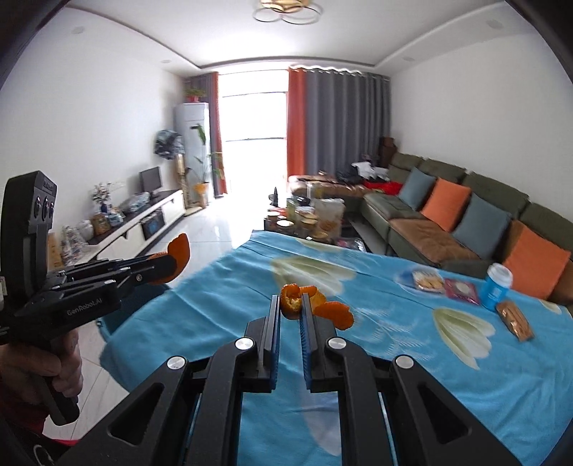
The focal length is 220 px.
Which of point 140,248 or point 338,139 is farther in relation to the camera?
point 338,139

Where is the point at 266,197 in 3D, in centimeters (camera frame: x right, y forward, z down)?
(-37.9, 375.4, -88.8)

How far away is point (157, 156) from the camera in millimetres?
2645

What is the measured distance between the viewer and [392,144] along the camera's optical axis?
319.1 cm

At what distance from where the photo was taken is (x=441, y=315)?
0.29 m

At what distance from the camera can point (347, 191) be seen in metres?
2.44

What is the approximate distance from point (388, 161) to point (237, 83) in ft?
10.09

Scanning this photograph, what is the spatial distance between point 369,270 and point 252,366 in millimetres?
392

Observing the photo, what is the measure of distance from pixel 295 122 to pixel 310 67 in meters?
1.14

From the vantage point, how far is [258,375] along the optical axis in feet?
0.21

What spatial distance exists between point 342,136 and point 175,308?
13.081ft

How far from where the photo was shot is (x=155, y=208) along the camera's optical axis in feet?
7.28

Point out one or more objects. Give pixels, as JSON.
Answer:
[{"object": "biscuit wrapper", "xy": [516, 321]}, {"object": "blue cup", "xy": [495, 286]}]

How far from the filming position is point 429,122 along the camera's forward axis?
7.046 ft

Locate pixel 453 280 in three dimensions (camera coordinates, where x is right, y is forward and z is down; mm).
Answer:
(349, 365, 68)

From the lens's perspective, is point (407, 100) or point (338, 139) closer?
point (407, 100)

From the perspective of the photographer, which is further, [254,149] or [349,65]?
[254,149]

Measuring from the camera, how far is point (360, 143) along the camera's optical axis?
3.53 m
